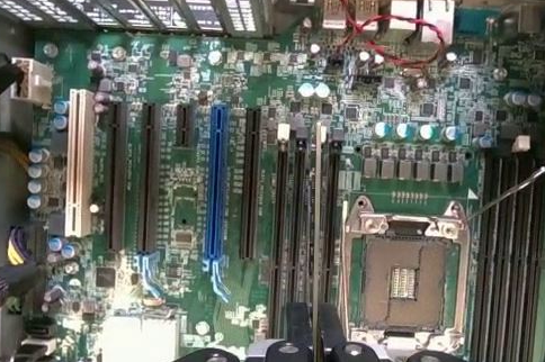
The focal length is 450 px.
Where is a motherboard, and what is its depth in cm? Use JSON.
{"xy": [214, 174], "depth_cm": 25.5}
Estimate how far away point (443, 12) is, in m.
0.231
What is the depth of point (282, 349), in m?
0.113
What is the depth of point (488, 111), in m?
0.262
